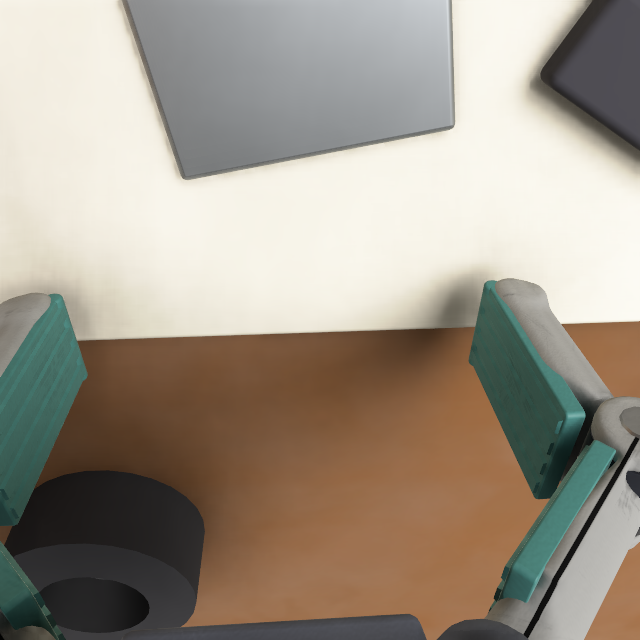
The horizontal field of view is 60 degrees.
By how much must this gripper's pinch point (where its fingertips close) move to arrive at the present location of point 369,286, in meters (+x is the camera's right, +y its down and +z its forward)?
(0.023, -0.010, 0.007)

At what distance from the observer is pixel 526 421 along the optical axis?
112mm

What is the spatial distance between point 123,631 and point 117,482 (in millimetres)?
56

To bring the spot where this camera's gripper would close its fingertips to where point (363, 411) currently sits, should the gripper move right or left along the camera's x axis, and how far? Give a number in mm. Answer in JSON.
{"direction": "right", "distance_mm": 24}

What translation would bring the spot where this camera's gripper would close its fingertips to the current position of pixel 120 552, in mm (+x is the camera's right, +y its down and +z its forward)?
(-51, 69, 33)

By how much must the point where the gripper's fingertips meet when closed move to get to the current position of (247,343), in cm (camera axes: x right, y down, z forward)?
(-1.1, 0.5, 2.4)

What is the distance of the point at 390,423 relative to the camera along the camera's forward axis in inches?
7.19

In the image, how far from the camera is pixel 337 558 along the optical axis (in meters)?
0.228

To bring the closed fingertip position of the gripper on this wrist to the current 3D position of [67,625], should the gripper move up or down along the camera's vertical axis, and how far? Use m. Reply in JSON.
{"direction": "down", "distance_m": 0.103}

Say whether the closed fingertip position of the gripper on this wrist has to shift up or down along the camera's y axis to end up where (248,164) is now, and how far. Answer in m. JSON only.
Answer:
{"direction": "up", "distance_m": 0.035}

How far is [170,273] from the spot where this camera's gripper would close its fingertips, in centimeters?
3.0

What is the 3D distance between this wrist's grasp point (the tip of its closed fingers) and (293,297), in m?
0.011

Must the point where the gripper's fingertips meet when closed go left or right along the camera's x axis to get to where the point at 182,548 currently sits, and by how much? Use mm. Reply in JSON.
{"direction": "left", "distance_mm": 36}

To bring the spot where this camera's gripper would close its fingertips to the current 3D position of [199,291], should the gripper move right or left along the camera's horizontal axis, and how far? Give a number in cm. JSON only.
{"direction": "left", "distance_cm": 2.1}

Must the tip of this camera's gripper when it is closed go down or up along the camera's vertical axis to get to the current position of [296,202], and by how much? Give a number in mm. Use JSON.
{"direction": "up", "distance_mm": 29}

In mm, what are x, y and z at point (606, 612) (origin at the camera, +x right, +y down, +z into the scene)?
(138, 141, 270)

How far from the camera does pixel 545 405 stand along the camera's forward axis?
102 mm

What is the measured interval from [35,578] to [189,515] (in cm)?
5.0

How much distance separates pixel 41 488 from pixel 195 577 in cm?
6.0

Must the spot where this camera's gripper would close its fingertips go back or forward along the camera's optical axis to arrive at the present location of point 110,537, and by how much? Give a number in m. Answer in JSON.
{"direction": "forward", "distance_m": 0.033}
